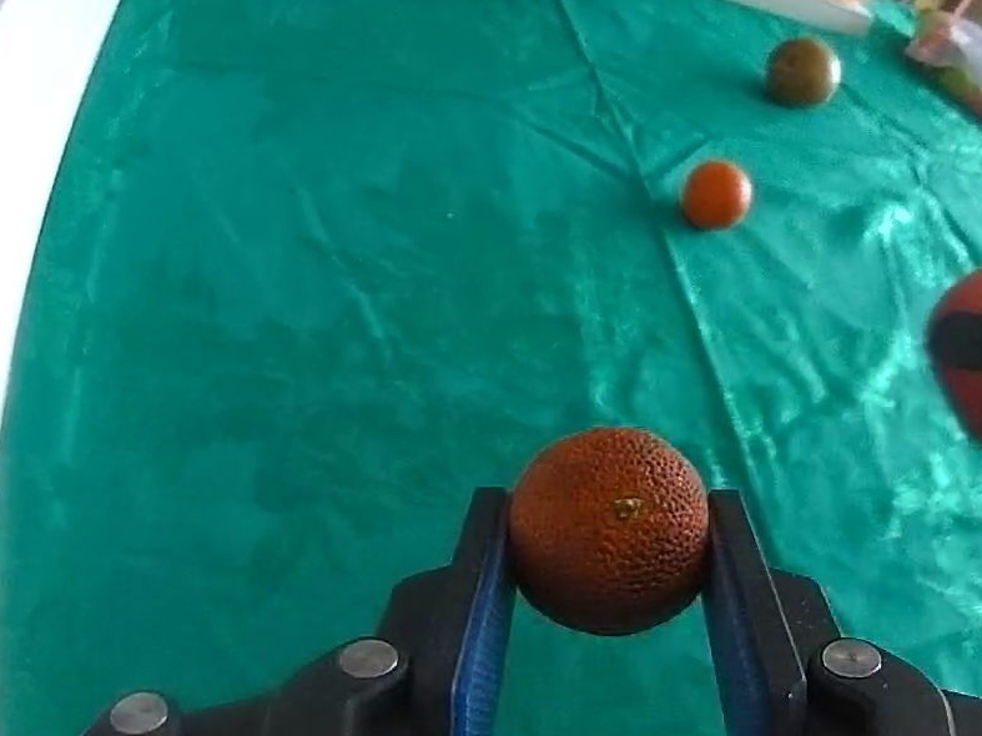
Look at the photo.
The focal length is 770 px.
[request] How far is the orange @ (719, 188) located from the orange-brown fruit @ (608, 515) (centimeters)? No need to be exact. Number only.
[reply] 27
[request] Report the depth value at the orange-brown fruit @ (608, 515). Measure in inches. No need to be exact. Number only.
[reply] 4
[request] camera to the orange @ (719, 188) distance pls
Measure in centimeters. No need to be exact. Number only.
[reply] 35
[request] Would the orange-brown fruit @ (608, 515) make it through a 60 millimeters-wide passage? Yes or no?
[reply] yes
